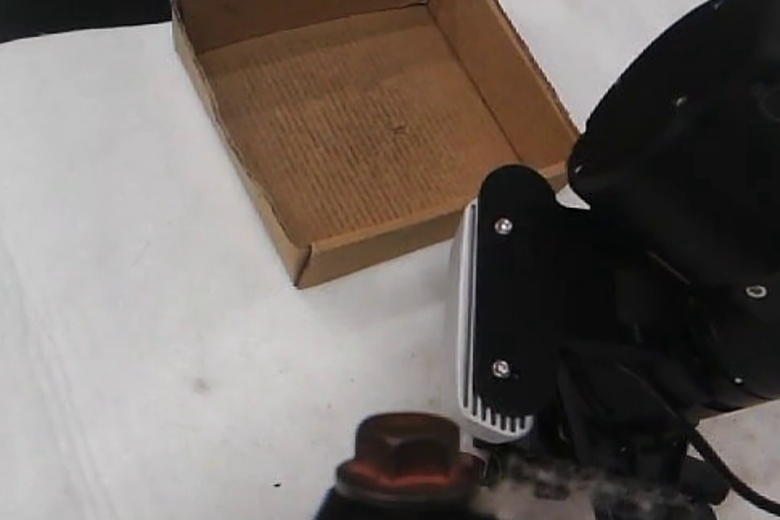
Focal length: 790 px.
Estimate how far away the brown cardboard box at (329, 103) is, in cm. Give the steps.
Actual size ≈ 16.1 cm
Edge pixels: (232, 150), (507, 19)
Size in the image = sqrt((507 - 232)^2 + (150 - 19)^2) = 305 px
Distance from the camera = focal length * actual size / size in the image = 790 * 16.1 / 305 = 41.7 cm
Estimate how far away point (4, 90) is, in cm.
37.6
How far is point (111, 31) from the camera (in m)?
0.402
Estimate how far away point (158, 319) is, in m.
0.349
